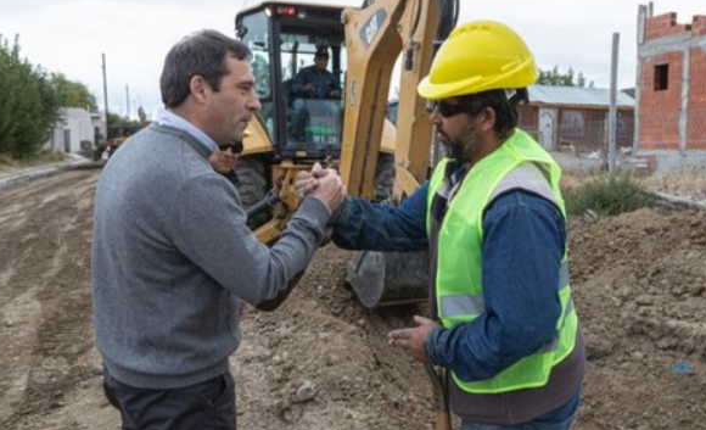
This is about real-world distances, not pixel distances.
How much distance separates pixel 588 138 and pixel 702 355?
30312 mm

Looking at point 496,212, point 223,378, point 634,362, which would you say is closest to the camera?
point 496,212

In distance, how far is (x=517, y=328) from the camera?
1.76 m

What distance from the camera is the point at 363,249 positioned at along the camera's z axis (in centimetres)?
269

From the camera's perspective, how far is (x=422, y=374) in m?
5.01

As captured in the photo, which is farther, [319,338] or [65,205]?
[65,205]

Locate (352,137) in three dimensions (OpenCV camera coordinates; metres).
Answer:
(0.00, -0.65, 5.90)

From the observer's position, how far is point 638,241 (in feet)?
22.5

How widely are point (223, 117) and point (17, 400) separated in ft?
11.8

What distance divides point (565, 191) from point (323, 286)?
5.53 m

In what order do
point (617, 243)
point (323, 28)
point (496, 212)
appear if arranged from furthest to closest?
point (323, 28), point (617, 243), point (496, 212)

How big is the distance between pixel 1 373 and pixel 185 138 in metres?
4.08

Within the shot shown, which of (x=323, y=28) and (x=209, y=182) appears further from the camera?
(x=323, y=28)

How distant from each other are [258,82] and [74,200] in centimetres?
933

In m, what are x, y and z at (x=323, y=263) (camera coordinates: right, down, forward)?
(-0.29, 0.47, 6.92)

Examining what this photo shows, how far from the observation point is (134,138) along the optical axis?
2.15 metres

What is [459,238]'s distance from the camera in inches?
76.0

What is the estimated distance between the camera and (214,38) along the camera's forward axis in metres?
2.11

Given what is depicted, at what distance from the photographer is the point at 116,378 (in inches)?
84.2

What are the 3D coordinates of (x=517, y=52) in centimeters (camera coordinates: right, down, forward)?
(47, -46, 201)

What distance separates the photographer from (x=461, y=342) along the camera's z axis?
6.20ft

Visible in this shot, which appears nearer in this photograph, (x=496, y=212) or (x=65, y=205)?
(x=496, y=212)

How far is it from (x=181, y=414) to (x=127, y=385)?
187mm
